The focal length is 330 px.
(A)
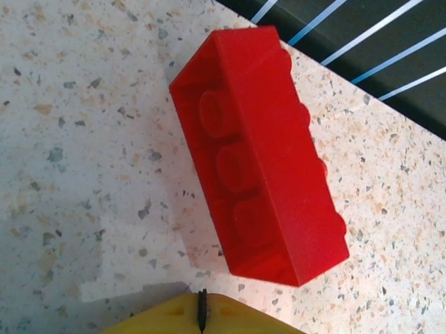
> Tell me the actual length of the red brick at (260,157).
6.4 cm
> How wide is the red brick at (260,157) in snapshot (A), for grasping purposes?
3.6 cm
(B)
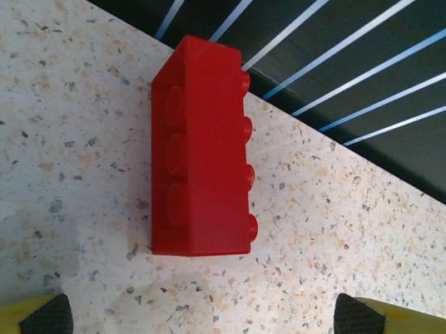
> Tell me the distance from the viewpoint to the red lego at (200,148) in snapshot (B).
9.3 cm
